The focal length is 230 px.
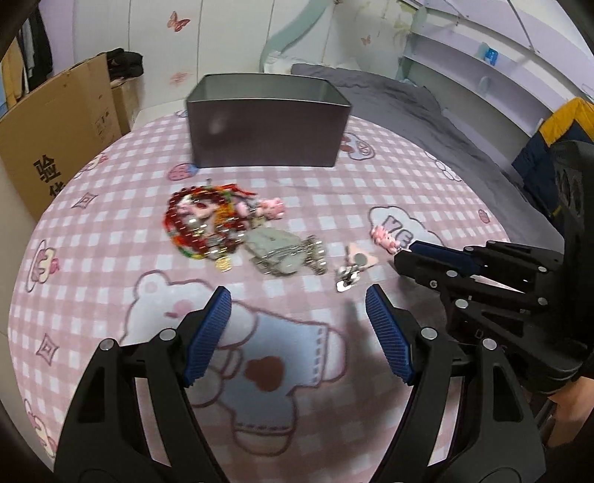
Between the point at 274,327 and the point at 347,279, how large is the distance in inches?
2.26

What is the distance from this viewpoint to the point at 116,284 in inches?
4.52

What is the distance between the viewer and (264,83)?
0.223 meters

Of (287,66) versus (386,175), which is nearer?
(386,175)

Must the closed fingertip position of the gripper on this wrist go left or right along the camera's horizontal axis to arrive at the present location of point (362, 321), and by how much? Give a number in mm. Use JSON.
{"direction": "right", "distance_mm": 40}

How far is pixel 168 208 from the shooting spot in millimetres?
153

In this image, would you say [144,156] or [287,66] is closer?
[144,156]

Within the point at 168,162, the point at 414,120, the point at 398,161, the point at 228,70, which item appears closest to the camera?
the point at 168,162

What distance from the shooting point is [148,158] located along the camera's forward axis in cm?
19.8

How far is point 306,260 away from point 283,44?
1.412 m

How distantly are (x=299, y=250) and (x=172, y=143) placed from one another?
7.52 inches

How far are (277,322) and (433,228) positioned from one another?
0.167 meters

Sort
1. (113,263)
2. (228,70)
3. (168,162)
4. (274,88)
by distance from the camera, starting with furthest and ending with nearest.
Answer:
(228,70) → (274,88) → (168,162) → (113,263)

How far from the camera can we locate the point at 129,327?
0.101 m

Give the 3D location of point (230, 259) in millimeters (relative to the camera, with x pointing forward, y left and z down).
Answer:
(144, 44, 20)

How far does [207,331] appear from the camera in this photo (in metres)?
0.082

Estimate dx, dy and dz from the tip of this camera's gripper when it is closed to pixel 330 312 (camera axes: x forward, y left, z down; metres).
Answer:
(0.001, -0.019, 0.016)

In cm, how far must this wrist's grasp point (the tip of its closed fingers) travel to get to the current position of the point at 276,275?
1.9

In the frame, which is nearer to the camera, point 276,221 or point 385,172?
point 276,221

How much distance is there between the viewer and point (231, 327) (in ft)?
0.383

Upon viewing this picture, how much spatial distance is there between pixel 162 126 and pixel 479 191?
0.946 metres

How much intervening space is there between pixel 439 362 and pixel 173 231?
0.537 feet

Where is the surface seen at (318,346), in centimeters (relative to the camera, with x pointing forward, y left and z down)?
(11.7, -1.1, 6.6)

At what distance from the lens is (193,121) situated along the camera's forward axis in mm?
161

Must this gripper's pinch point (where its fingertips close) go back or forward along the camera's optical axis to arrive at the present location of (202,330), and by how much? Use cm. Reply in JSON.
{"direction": "back", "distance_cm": 5.3}

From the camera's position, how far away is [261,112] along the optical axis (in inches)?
6.59

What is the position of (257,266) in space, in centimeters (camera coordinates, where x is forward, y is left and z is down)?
(14.4, 2.6, 2.4)
